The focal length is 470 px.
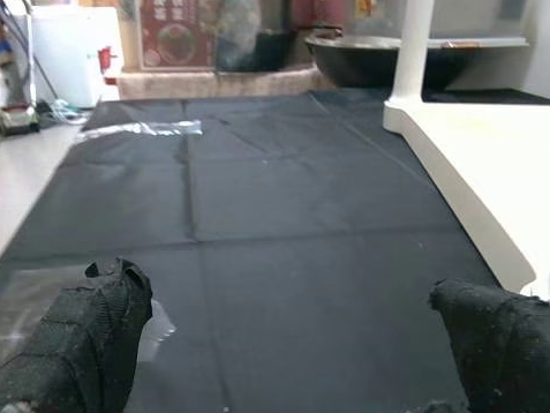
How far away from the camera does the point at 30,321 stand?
23.3 cm

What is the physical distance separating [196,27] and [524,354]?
0.88 m

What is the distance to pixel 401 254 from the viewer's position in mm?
298

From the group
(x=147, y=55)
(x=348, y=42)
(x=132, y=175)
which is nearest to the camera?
(x=132, y=175)

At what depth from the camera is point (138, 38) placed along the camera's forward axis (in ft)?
2.82

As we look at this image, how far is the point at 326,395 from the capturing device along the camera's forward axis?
0.633 feet

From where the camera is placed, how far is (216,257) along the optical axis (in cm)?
29.1

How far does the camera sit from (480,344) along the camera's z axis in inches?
3.36

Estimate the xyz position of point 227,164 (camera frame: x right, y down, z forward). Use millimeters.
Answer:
(-44, -39, 440)

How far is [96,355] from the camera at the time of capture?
0.07 metres

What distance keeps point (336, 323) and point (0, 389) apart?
0.19m

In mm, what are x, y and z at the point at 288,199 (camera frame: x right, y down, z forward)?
(11, -6, 373)

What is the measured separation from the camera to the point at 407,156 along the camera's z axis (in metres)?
0.46

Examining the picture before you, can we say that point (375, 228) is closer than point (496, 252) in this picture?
No

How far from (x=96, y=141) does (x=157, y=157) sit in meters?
0.09

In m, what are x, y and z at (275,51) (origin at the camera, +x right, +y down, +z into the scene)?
(-0.001, -0.291, 0.905)

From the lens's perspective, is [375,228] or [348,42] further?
[348,42]

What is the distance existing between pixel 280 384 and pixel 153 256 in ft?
0.43

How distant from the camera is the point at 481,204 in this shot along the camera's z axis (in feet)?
1.00

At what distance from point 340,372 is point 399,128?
0.38 meters

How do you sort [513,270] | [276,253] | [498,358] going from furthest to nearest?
1. [276,253]
2. [513,270]
3. [498,358]

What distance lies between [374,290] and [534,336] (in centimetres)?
19.3

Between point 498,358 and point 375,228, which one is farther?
point 375,228
